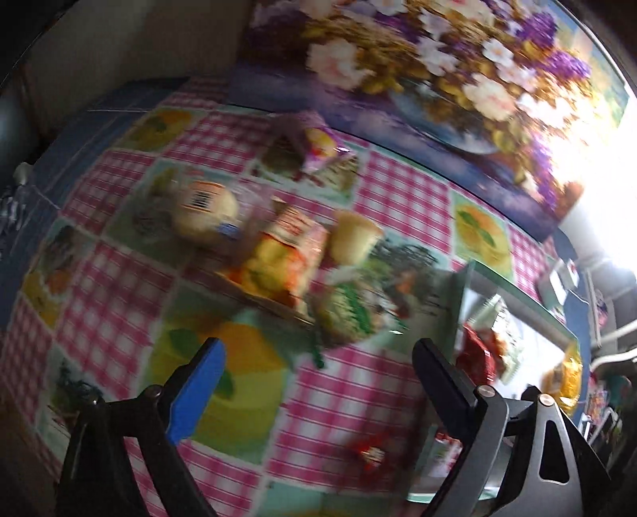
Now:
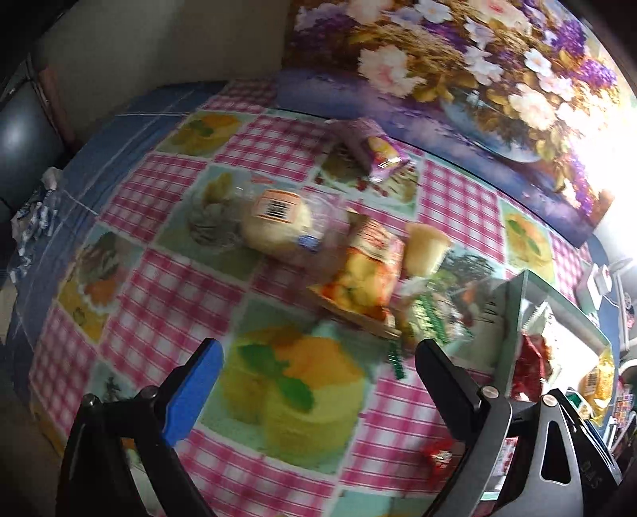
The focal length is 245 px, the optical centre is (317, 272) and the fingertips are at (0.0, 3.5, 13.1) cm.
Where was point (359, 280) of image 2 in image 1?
[267, 264]
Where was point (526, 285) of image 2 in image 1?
[473, 277]
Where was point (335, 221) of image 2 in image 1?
[263, 211]
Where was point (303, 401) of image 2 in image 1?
[225, 387]
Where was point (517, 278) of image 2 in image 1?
[464, 269]
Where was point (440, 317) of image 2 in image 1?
[364, 307]
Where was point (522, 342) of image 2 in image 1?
[465, 336]
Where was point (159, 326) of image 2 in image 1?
[103, 313]
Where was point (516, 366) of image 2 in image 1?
[458, 361]
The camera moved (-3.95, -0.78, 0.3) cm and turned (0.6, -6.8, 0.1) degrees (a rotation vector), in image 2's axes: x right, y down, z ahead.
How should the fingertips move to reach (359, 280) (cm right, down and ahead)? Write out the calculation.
Match in image 1: (267, 264)
Lens distortion: small
Without the rotation = (267, 264) rotated by (-0.6, 6.8, -0.1) degrees = (297, 267)
Parallax in x = 297 − 359 = -62 px
Pixels from centre = 297 − 317 = -20 px
Depth = (focal length × move right − pixels from centre × move ahead) / parallax = (245 × (-3.95) − (-20) × 0.3) / (-62) = (-967.75 − (-6)) / (-62) = -961.75 / (-62) = 15.5 cm
Right of the camera = (x − centre x) × depth / focal length = (359 − 317) × 15.5 / 245 = 2.7 cm
Down from the camera = (y − centre y) × depth / focal length = (280 − 272) × 15.5 / 245 = 0.5 cm
Offset = (right, down, depth) − fingertips = (2.7, 0.5, 15.5) − (0.0, 3.5, 13.1) = (2.7, -3.0, 2.4) cm
Would the fingertips close on that exact spot? no
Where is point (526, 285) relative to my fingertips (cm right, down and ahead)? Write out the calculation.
Match in image 1: (473, 277)
Lens distortion: too large to triangulate
Estimated depth ≈ 19.9 cm
Right of the camera ≈ 23.5 cm
Down from the camera ≈ 1.4 cm
Offset = (right, down, depth) − fingertips = (23.5, 1.4, 19.9) − (0.0, 3.5, 13.1) = (23.5, -2.1, 6.8) cm
Would the fingertips close on that exact spot? no
